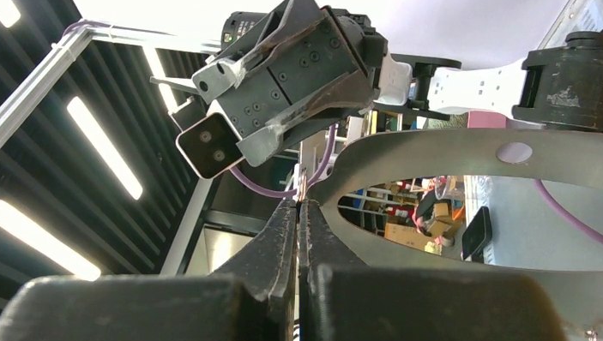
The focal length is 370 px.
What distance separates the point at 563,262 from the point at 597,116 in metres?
0.271

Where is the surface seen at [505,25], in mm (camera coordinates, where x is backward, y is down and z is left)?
(-620, -249, -349)

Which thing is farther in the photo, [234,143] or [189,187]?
[189,187]

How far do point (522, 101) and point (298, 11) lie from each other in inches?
10.75

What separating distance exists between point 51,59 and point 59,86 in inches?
70.29

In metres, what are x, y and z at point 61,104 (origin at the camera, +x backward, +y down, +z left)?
(-2.203, -0.405, 1.463)

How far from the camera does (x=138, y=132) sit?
3.177 m

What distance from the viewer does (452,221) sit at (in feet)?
10.637

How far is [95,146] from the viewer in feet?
8.422

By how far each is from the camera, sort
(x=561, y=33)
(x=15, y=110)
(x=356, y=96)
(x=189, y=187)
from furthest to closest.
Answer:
1. (x=189, y=187)
2. (x=15, y=110)
3. (x=561, y=33)
4. (x=356, y=96)

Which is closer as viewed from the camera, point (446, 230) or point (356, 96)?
point (356, 96)

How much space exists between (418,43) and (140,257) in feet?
11.701

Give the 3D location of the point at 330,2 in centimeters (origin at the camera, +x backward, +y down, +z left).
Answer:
(-64.8, -30.0, -5.2)

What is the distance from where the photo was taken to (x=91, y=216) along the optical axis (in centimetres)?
276.3

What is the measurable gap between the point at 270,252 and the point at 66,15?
2619 mm

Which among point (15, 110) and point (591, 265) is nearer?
point (591, 265)

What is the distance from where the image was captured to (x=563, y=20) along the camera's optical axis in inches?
22.60

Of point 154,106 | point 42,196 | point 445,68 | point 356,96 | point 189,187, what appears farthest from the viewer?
point 189,187

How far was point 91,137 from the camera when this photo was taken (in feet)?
8.238

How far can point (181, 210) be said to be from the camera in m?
4.187

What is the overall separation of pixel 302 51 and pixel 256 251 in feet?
0.522

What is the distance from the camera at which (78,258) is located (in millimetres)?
2601

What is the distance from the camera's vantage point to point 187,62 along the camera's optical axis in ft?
11.782
